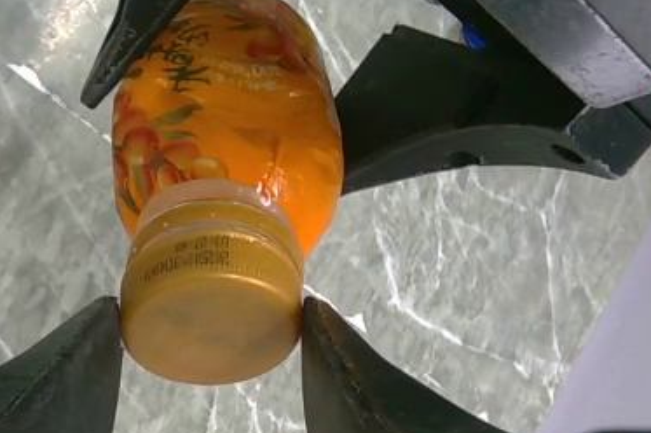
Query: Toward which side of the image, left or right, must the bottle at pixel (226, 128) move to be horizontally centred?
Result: Right
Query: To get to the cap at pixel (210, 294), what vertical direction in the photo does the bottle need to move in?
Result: Down
